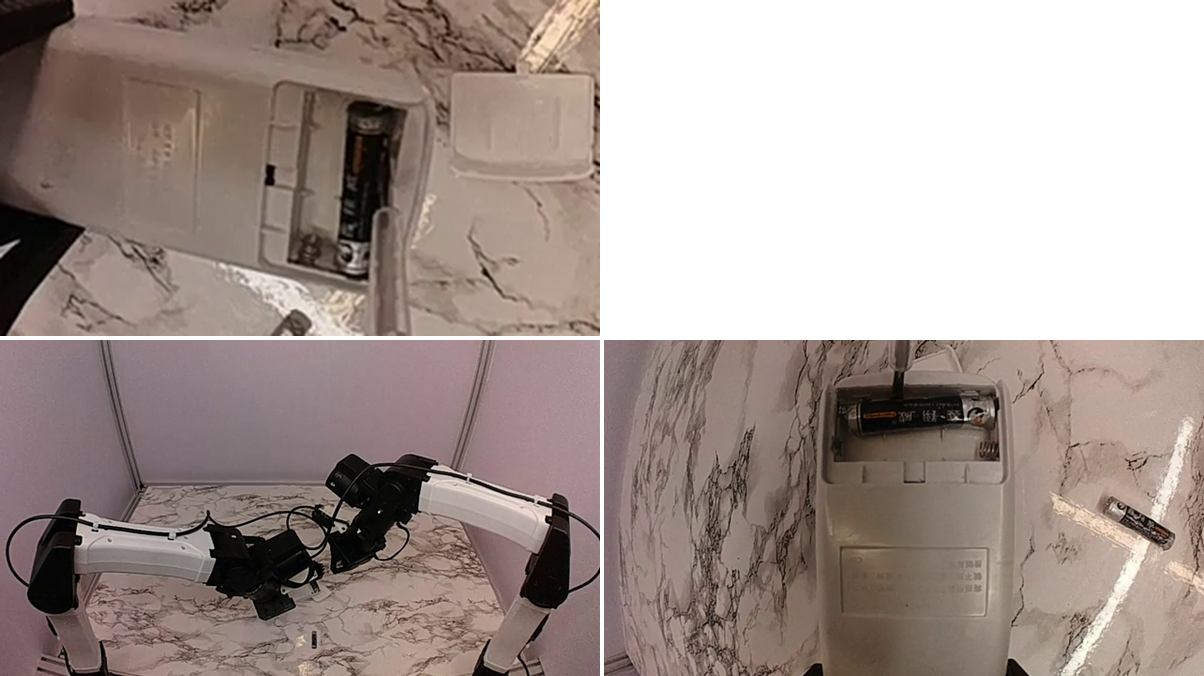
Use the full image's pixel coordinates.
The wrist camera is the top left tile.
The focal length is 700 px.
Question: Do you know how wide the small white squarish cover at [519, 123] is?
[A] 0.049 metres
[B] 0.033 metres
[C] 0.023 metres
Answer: [A]

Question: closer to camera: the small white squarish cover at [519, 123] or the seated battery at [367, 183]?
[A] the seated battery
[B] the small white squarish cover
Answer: [A]

